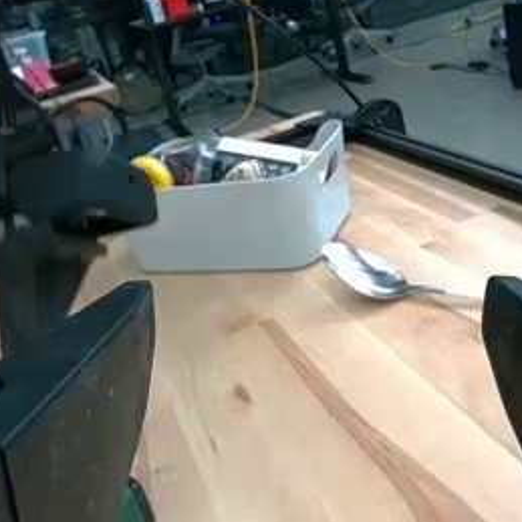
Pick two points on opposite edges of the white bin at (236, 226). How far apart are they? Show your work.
Real size ≈ 19.4 cm
Edge pixels: (142, 265), (345, 182)
Apparent size = sqrt((345 - 142)^2 + (265 - 182)^2) = 219 px
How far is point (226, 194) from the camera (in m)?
0.51
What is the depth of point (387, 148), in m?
0.74
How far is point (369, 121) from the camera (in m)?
0.79
